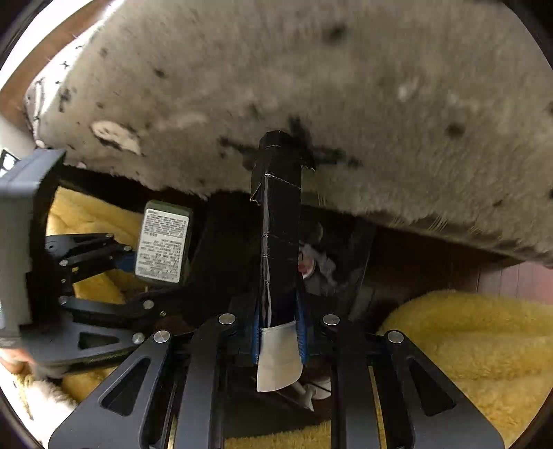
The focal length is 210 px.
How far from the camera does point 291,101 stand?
8.9 cm

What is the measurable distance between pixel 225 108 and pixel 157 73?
0.167 ft

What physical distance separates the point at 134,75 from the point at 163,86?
0.088ft

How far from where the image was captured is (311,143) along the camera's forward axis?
0.367ft

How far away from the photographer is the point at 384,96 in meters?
0.067

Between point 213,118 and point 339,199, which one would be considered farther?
point 339,199

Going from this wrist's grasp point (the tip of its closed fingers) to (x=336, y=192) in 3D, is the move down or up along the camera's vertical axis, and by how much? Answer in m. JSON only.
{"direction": "up", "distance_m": 0.060}

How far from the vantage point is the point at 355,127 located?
0.292 ft

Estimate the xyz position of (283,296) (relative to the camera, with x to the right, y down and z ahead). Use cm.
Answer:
(0.4, 3.2, 9.5)

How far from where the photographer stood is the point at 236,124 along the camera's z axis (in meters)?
0.117

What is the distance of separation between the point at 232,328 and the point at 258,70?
0.110 metres

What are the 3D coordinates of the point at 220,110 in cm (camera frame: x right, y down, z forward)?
(-3.2, -6.9, 10.8)

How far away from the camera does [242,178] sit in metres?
0.185

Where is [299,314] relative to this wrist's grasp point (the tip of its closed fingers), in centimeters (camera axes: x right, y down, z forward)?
(0.9, 0.1, -4.4)

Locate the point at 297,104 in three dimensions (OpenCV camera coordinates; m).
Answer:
(0.010, -0.059, 0.090)

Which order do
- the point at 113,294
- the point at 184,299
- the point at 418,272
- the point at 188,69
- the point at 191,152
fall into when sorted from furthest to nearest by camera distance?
the point at 418,272, the point at 113,294, the point at 191,152, the point at 184,299, the point at 188,69

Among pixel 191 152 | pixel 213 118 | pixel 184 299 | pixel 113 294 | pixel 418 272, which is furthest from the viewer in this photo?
pixel 418 272

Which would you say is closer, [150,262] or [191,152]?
[150,262]

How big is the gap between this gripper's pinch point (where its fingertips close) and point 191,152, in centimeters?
12.6

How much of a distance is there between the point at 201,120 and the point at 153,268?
0.108 metres

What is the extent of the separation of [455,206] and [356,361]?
11.4cm

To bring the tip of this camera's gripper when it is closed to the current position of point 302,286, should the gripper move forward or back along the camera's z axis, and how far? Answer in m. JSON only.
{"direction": "back", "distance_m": 0.026}

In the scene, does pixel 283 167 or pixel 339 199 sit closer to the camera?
pixel 283 167

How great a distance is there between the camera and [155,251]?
137 mm

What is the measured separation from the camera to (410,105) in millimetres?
64

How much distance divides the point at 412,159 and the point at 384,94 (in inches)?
1.54

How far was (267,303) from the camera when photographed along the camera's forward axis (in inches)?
3.65
